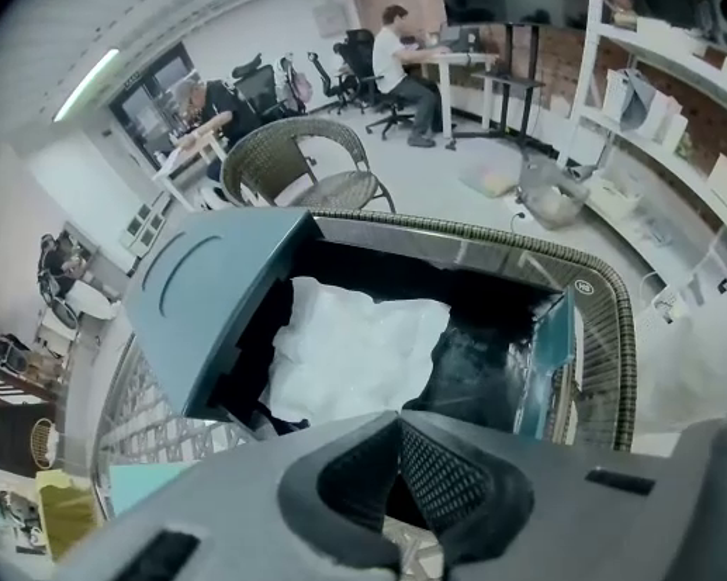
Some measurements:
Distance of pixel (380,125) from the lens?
223 cm
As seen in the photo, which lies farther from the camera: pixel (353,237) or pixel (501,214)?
Pixel (501,214)
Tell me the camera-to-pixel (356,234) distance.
23 cm
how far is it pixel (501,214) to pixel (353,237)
121 cm
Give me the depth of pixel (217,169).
158 cm
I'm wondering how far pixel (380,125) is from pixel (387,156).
90 cm
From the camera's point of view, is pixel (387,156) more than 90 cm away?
Yes
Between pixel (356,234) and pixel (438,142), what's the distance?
208 cm
